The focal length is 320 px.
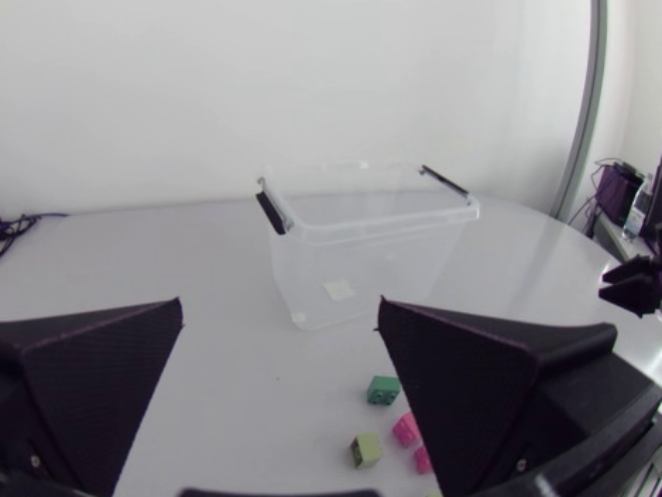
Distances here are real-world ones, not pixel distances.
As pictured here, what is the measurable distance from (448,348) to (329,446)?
29.3cm

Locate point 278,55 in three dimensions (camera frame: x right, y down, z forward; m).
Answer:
(-0.096, -0.397, 0.569)

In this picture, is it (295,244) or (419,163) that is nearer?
(295,244)

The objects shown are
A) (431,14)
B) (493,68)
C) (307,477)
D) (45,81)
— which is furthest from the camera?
(493,68)

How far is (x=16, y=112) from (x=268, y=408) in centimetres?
76.7

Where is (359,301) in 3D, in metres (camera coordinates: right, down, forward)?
(0.040, 0.073, 0.436)

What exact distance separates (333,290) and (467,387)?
13.13 inches

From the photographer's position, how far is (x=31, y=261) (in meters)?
0.418

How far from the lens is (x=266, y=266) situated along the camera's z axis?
0.537m

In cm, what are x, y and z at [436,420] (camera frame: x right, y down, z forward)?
(2.9, 4.5, 7.3)

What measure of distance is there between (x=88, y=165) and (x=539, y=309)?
98.0 cm

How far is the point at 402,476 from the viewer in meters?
0.271

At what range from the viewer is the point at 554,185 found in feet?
3.985

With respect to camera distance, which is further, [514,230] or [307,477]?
[514,230]

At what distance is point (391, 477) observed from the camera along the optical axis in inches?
10.60

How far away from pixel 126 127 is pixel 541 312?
2.981 ft

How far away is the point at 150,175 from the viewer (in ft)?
2.005

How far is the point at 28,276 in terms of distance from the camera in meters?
0.388

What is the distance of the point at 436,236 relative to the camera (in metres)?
0.411

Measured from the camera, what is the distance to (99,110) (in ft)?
1.589

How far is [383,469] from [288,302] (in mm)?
255

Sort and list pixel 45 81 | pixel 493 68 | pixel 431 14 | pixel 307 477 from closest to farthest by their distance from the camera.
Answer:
pixel 307 477, pixel 45 81, pixel 431 14, pixel 493 68

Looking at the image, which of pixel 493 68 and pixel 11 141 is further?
pixel 493 68
